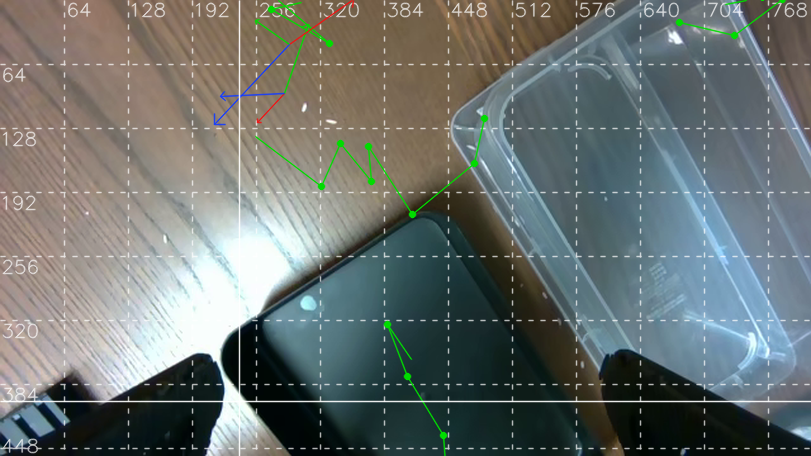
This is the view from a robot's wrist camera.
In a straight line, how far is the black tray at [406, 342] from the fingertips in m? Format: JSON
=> {"value_m": 0.24}
